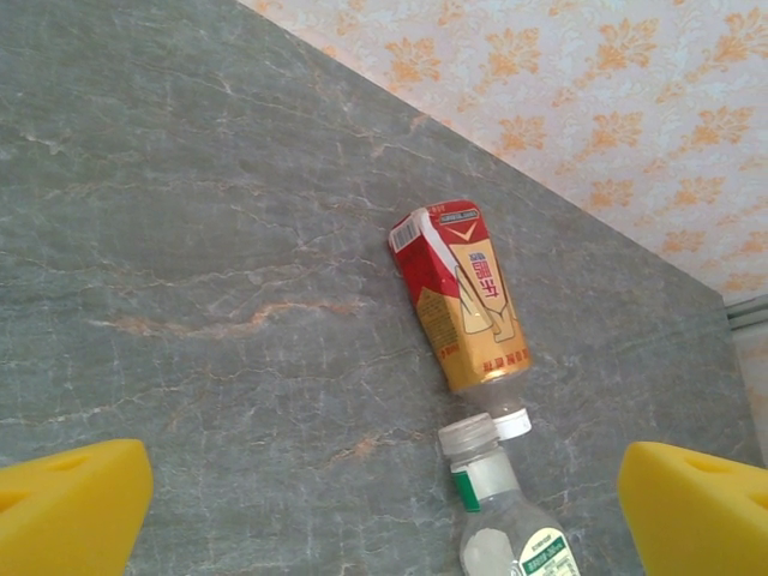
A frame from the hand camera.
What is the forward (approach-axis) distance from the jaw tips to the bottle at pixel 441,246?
25.9 centimetres in the pointing direction.
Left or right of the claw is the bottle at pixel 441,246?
Looks like right.
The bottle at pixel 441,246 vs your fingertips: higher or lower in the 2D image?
In the 2D image, the bottle at pixel 441,246 appears higher than the fingertips.
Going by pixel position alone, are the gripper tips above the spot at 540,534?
Yes.
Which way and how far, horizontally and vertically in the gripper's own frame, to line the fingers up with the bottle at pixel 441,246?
You'd move 4.1 centimetres to the right and 5.2 centimetres down.
